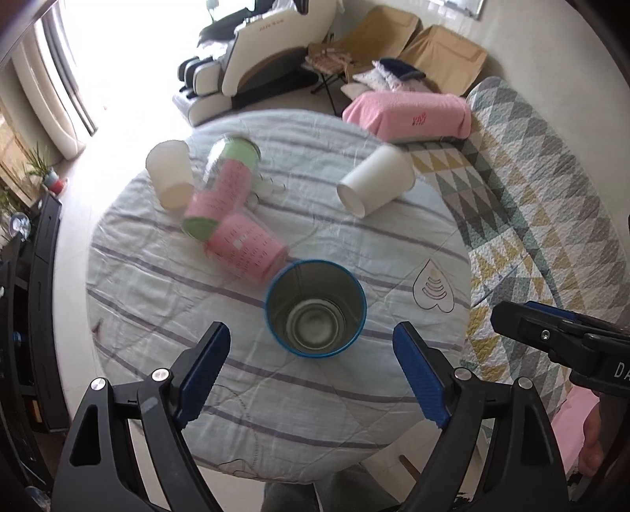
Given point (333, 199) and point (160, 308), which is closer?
point (160, 308)

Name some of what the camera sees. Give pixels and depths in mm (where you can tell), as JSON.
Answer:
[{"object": "pink cushion", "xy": [414, 118], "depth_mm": 756}, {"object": "pink cup", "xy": [248, 252], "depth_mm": 223}, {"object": "quilted sofa", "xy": [551, 205]}, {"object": "round table", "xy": [158, 299], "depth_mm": 246}]

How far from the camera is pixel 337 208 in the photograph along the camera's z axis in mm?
312

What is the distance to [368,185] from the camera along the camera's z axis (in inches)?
10.73

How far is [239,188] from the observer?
0.853 ft

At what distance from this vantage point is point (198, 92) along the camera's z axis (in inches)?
47.89

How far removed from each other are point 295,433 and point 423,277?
0.763ft

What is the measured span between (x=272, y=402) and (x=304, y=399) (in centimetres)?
3.3

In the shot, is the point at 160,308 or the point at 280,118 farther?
the point at 280,118

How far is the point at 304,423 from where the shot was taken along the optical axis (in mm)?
205

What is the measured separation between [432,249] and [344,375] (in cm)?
19.6

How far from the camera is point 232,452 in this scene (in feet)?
0.61

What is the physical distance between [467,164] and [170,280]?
1204mm

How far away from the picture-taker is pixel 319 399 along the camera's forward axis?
21.7 centimetres

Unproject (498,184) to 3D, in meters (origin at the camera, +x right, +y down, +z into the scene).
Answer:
(0.860, -0.338, 0.817)

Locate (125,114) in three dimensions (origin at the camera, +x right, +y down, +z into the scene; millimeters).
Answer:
(-1820, -1434, 1552)

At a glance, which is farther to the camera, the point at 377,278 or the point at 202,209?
the point at 377,278

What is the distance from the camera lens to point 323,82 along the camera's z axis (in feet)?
5.19
